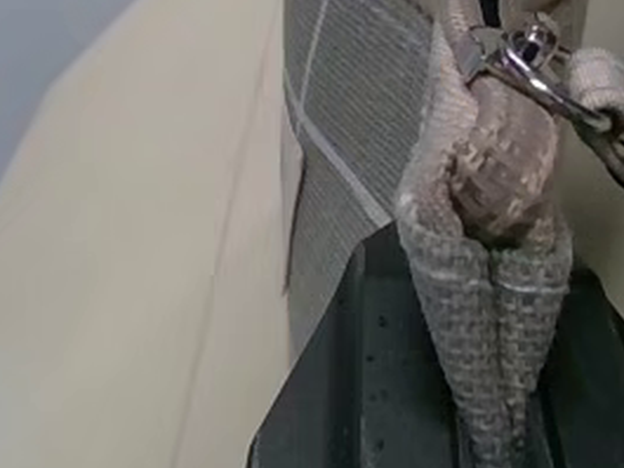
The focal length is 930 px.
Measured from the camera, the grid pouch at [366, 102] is 139 mm away.
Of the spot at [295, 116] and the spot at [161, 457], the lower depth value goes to the spot at [295, 116].
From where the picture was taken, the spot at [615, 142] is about 78 mm away.
